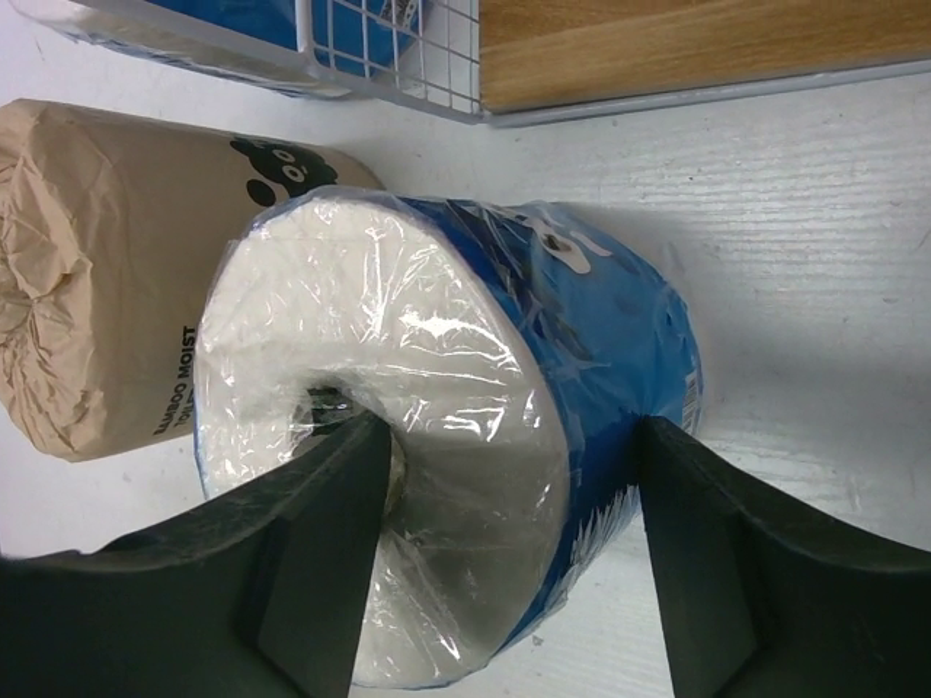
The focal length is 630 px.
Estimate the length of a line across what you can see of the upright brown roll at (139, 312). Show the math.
Actual size ≈ 10.0 cm
Opposite edges: (116, 453), (172, 124)
Apparent size = √((172 − 116)² + (453 − 124)²) = 334 px
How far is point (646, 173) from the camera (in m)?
0.200
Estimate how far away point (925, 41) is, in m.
0.149
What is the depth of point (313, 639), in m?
0.092
